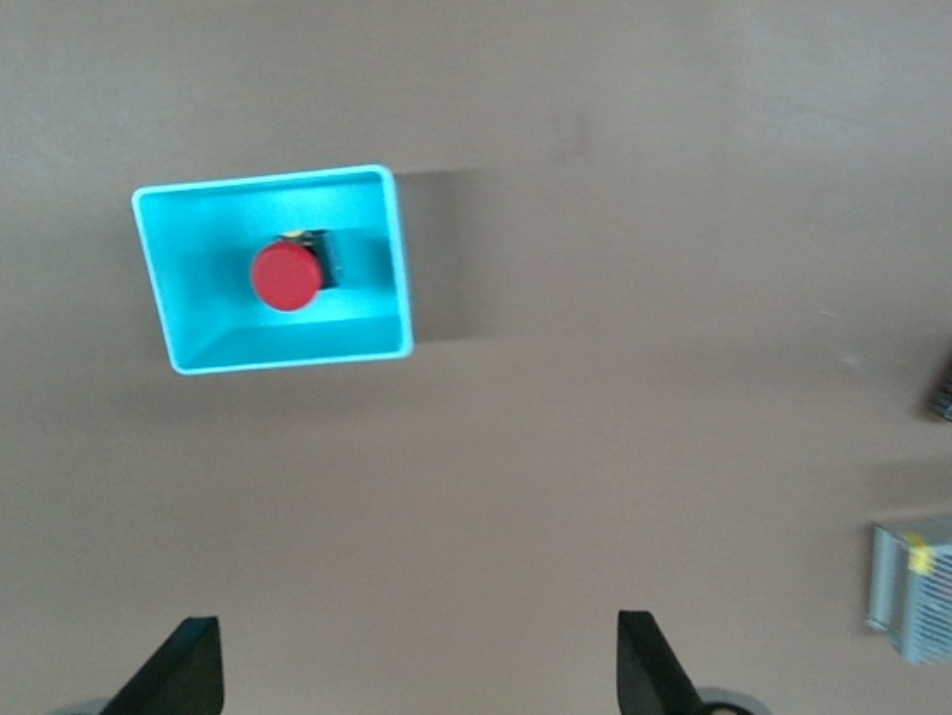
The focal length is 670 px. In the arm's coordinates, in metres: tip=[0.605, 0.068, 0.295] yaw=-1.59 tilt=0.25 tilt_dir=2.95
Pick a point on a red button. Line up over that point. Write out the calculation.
Red button: at (286, 274)
Where the gripper would land: (468, 317)
Offset right in the picture ≈ -0.098 m
Offset up in the picture ≈ 0.046 m
Picture right, in the arm's axes = (cos(yaw), sin(yaw)) = (cos(-1.59), sin(-1.59)) = (-0.019, -1.000)
Picture up, in the arm's axes = (-sin(yaw), cos(yaw)) = (1.000, -0.019)
Move = offset right × picture right + offset up × picture up = -0.098 × (-0.019, -1.000) + 0.046 × (1.000, -0.019) = (0.048, 0.097) m
Goal = tip + move = (0.605, 0.068) + (0.048, 0.097) = (0.653, 0.165) m
Distance to move = √(0.048² + 0.097²) = 0.108 m
Lined up before the move (within 0.02 m)? 0.108 ≥ 0.02, so no
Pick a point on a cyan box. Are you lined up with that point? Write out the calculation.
Cyan box: at (180, 321)
Where the gripper would land: (468, 317)
Offset right in the picture ≈ -0.171 m
Offset up in the picture ≈ 0.016 m
Picture right, in the arm's axes = (cos(yaw), sin(yaw)) = (cos(-1.59), sin(-1.59)) = (-0.019, -1.000)
Picture up, in the arm's axes = (-sin(yaw), cos(yaw)) = (1.000, -0.019)
Move = offset right × picture right + offset up × picture up = -0.171 × (-0.019, -1.000) + 0.016 × (1.000, -0.019) = (0.019, 0.171) m
Goal = tip + move = (0.605, 0.068) + (0.019, 0.171) = (0.624, 0.239) m
Distance to move = √(0.019² + 0.171²) = 0.172 m
Lined up (within 0.02 m)? 0.172 ≥ 0.02, so no
